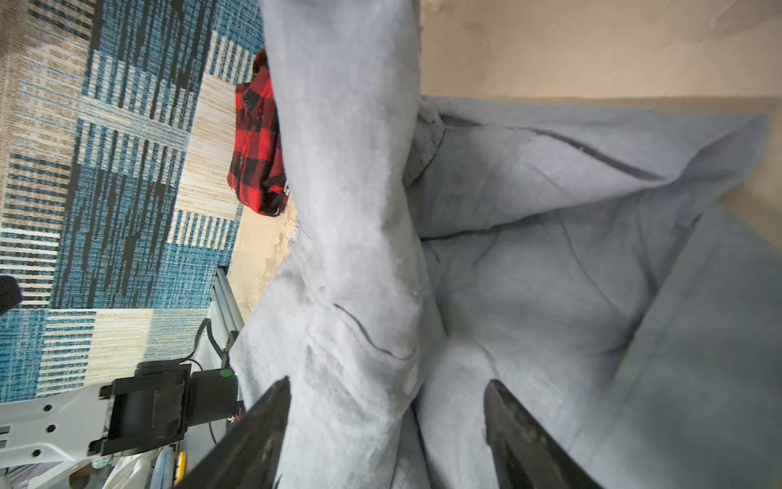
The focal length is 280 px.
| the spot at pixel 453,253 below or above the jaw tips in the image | above |
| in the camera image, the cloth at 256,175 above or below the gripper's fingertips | above |
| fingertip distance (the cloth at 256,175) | 357 millimetres |
